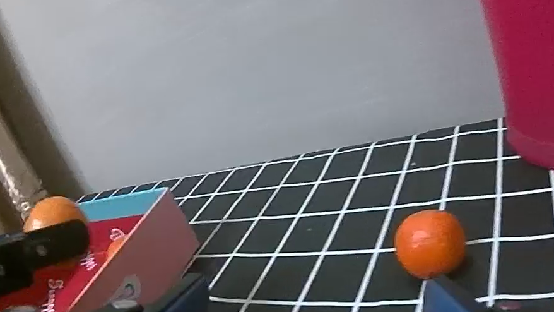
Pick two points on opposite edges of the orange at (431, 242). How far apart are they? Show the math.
Real span ~ 3.9 cm
Edges: (395, 253), (463, 233)
Apparent span = sqrt((463 - 395)**2 + (253 - 233)**2) = 71 px
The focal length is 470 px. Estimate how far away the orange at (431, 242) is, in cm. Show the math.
Distance from the camera = focal length * real span / apparent span = 470 * 3.9 / 71 = 25.8 cm
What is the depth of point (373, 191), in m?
0.365
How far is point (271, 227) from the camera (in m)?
0.373
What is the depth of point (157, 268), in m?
0.330
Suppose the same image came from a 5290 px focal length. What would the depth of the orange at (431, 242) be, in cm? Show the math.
Distance from the camera = focal length * real span / apparent span = 5290 * 3.9 / 71 = 290.6 cm
